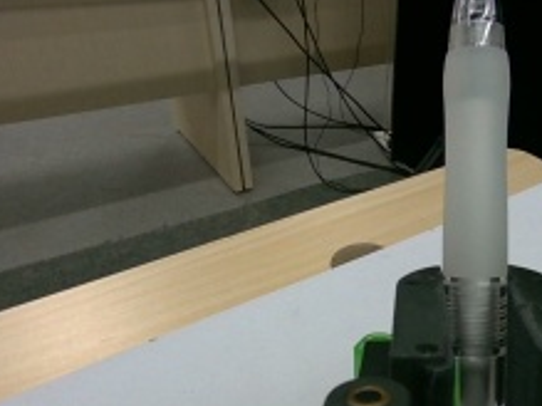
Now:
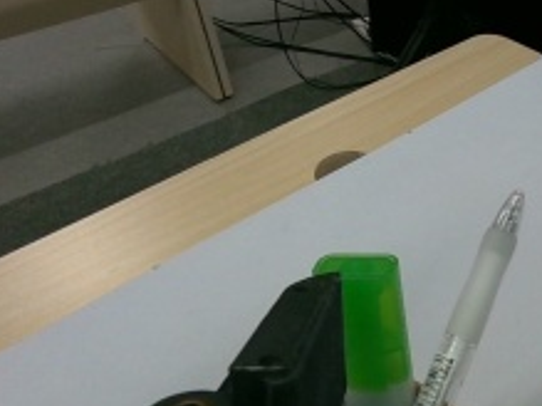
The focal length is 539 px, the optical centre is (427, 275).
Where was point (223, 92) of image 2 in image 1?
[244, 185]
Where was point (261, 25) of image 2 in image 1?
[288, 130]
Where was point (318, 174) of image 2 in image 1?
[333, 263]
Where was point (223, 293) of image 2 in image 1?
[218, 375]
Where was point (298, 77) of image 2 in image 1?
[317, 178]
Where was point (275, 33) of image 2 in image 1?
[301, 137]
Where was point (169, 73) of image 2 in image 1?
[195, 162]
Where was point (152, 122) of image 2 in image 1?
[170, 206]
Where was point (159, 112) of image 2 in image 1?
[179, 197]
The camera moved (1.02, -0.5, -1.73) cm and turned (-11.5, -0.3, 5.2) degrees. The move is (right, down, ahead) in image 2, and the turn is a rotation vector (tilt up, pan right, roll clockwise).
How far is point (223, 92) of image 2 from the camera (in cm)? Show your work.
Same point in image 1: (244, 185)
Lens distortion: small
Without the rotation = (244, 185) rotated by (11.5, 0.3, -5.2) degrees = (225, 87)
Shift in y = 87 - 92 = -5 px, too small to triangulate
Estimated depth ≈ 159.6 cm
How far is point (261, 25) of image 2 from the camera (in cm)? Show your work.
Same point in image 1: (288, 130)
Lens distortion: small
Without the rotation = (288, 130) rotated by (11.5, 0.3, -5.2) degrees = (262, 21)
Shift in y = 21 - 25 = -4 px, too small to triangulate
Estimated depth ≈ 192.1 cm
